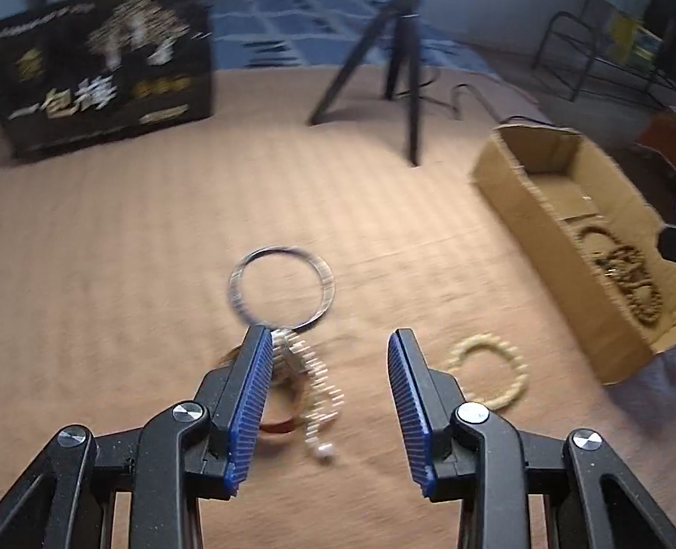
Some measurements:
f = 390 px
- Check which of the surface at x=572, y=102 and the surface at x=90, y=152 is farther from the camera.
- the surface at x=572, y=102
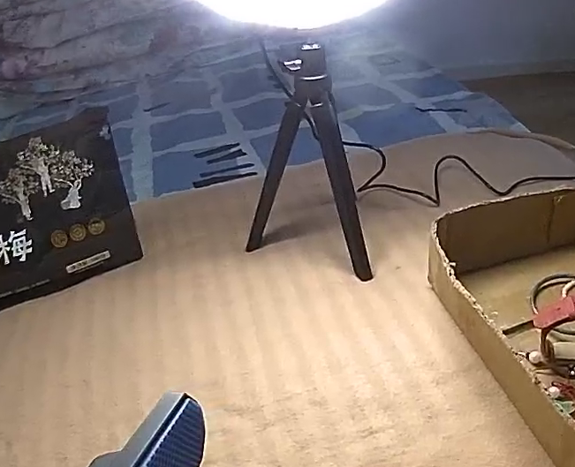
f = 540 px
- Check which of the surface at x=419, y=27 and the surface at x=23, y=419 is farther from the camera.
- the surface at x=419, y=27
